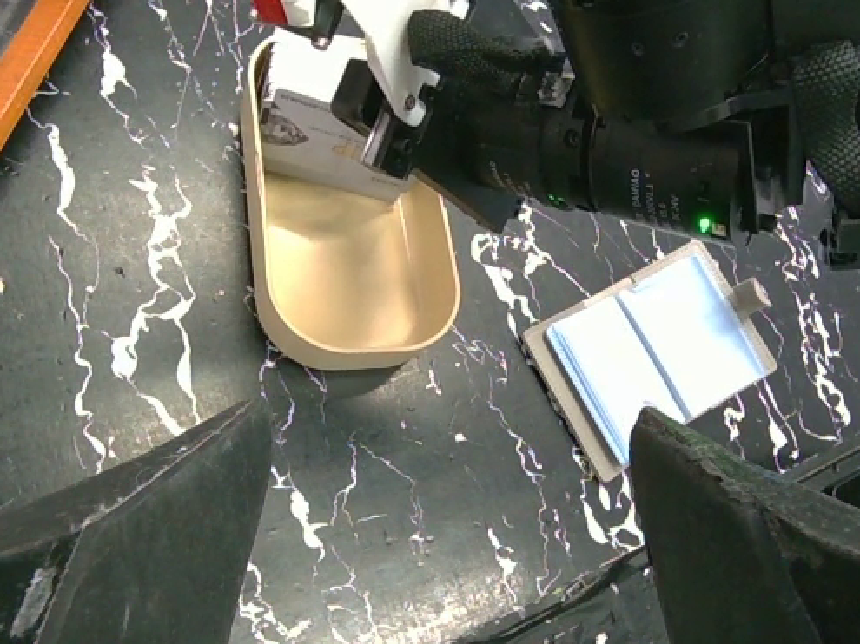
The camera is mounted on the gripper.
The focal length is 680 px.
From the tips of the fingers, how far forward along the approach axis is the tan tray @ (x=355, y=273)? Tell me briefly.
Approximately 19.2 centimeters.
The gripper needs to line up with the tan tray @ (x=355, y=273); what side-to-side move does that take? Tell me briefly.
Best guess: 5.7 centimeters to the left.
